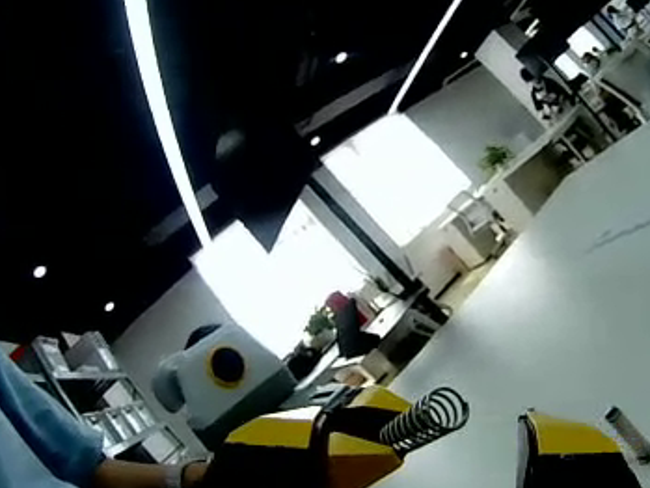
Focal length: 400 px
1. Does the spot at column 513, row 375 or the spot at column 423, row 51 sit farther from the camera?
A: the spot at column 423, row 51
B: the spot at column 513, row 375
A: the spot at column 423, row 51
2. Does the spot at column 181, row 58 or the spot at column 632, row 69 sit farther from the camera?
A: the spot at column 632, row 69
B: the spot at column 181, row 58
B: the spot at column 181, row 58
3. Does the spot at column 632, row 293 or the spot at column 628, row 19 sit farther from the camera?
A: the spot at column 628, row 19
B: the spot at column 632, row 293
A: the spot at column 628, row 19
